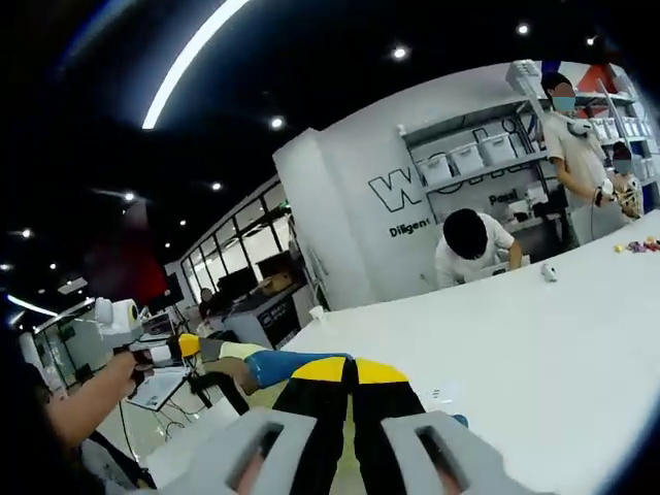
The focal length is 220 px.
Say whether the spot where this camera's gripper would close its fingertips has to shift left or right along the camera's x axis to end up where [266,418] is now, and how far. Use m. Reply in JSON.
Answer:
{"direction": "left", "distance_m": 0.035}

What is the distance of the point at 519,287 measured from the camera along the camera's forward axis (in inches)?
24.20

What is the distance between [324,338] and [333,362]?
0.862 meters

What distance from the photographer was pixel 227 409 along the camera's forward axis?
521 millimetres

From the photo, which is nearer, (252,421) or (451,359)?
(252,421)

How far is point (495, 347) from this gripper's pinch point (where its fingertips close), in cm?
52.8

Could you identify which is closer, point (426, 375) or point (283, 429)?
point (283, 429)

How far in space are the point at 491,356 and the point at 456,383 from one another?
0.389ft

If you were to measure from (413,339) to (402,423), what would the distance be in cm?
67.6

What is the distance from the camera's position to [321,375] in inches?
3.38

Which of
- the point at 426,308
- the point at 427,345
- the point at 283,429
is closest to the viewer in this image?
the point at 283,429

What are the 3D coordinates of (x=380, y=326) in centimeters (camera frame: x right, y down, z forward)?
(16.1, 28.2, 84.2)

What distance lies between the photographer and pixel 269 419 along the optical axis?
0.054 m

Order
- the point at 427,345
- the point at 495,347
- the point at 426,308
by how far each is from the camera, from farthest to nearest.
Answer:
1. the point at 426,308
2. the point at 427,345
3. the point at 495,347

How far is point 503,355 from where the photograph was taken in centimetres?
38.3

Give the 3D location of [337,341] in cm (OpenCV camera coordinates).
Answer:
(-1.0, 34.4, 83.5)

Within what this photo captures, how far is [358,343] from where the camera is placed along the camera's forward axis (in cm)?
76.3

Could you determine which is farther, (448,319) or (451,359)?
(448,319)

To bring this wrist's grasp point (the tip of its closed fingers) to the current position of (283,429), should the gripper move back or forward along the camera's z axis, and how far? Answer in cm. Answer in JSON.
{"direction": "back", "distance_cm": 7.7}

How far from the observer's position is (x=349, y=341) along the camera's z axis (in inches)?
31.74

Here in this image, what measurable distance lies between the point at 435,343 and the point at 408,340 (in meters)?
0.102

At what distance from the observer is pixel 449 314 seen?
70.8 centimetres

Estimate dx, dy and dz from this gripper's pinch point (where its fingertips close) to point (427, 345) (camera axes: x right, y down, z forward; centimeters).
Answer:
(25.3, 21.6, 45.9)

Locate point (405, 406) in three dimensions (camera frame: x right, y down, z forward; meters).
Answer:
(0.024, 0.055, 0.063)

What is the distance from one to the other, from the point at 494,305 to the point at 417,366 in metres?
0.359

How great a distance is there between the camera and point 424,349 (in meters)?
0.577

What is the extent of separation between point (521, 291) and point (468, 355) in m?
0.372
